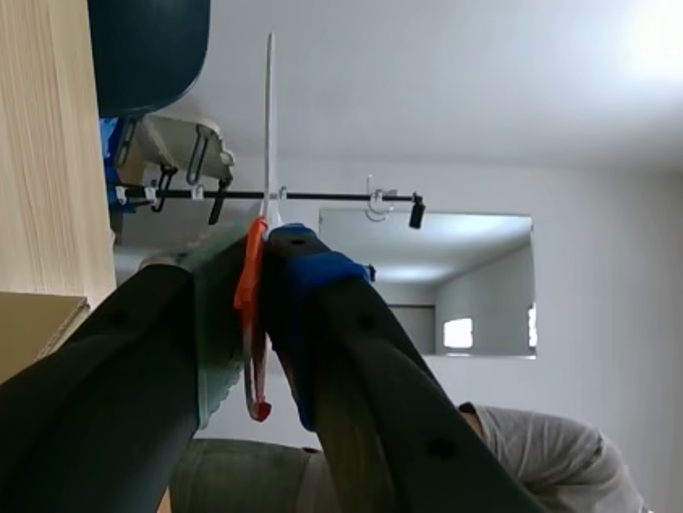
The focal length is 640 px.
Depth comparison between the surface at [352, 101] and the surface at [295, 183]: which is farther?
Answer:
The surface at [295, 183].
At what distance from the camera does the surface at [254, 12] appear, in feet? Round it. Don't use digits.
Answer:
Five feet.
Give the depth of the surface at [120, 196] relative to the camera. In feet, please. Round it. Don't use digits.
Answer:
Six feet.
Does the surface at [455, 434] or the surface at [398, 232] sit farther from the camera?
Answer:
The surface at [398, 232].
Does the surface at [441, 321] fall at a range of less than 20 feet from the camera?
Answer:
Yep.
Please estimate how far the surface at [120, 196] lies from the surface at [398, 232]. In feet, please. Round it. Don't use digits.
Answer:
Four feet.
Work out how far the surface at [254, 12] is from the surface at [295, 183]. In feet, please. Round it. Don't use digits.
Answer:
Three feet.
